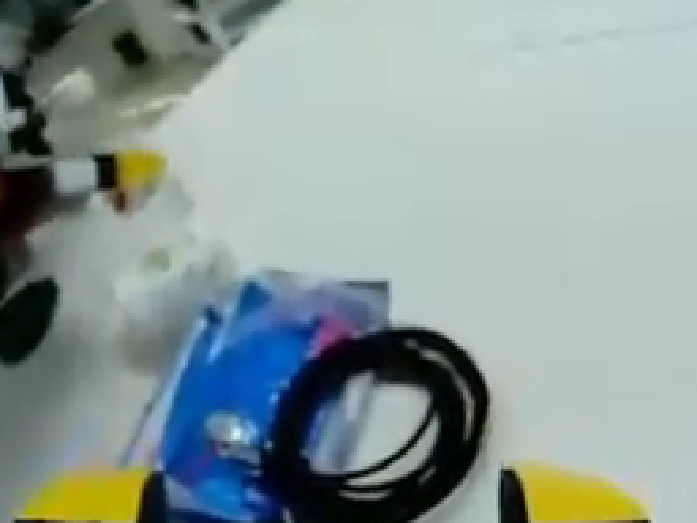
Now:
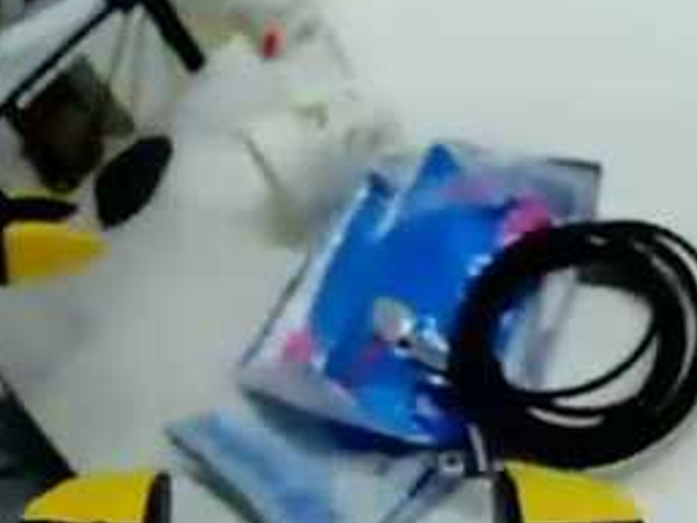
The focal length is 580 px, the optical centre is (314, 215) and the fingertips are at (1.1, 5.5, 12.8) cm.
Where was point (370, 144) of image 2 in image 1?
[207, 279]
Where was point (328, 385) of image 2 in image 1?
[170, 483]
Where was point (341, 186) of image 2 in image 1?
[185, 318]
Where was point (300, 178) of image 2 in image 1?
[151, 315]
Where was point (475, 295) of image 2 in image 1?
[285, 402]
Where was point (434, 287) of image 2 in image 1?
[255, 398]
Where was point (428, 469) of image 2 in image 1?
out of view
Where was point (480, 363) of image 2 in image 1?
[289, 457]
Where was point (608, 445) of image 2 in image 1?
[395, 512]
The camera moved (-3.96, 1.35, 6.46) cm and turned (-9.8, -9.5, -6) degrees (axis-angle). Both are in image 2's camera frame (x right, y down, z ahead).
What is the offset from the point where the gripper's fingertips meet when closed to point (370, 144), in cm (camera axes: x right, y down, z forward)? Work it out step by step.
Match in image 1: (207, 279)
Lens distortion: small
Corrected for the turn = (207, 279) rotated by (9.8, 9.5, 6) degrees = (304, 173)
Shift in x = 304 − 370 = -66 px
Pixels from centre = 304 − 314 = -10 px
Depth = (focal length × move right − pixels from centre × move ahead) / shift = (580 × (-3.96) − (-10) × 6.46) / (-66) = (-2296.8 − (-64.6)) / (-66) = -2232.2 / (-66) = 33.8 cm
Right of the camera = (x − centre x) × depth / focal length = (370 − 314) × 33.8 / 580 = 3.3 cm
Down from the camera = (y − centre y) × depth / focal length = (144 − 215) × 33.8 / 580 = -4.1 cm
Offset = (right, down, depth) − fingertips = (3.3, -4.1, 33.8) − (1.1, 5.5, 12.8) = (2.2, -9.6, 21.0) cm
Is that point where the fingertips would close? no
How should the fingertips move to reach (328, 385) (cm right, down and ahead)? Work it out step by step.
Match in image 1: (170, 483)
Lens distortion: too large to triangulate
Depth by eye ≈ 20.2 cm
Right of the camera ≈ 0.5 cm
Down from the camera ≈ 6.1 cm
Offset = (right, down, depth) − fingertips = (0.5, 6.1, 20.2) − (1.1, 5.5, 12.8) = (-0.6, 0.6, 7.4) cm
Is that point where the fingertips would close? no
